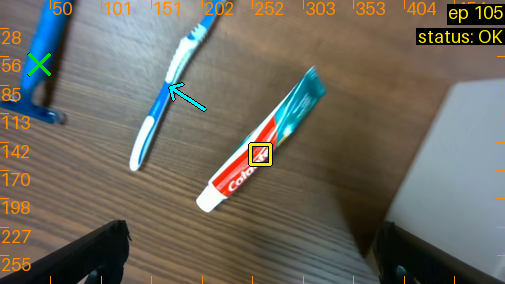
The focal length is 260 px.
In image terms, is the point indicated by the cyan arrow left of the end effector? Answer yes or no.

yes

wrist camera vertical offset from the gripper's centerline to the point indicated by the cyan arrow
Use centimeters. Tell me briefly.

2.3 cm up in the wrist view.

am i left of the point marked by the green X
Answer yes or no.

no

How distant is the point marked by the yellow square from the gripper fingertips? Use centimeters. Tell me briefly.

roughly 11.1 cm

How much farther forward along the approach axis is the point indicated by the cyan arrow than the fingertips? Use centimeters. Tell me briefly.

Estimated 13.1 cm.

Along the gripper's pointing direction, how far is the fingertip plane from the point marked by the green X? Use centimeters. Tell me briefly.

The point marked by the green X: 12.4 cm.

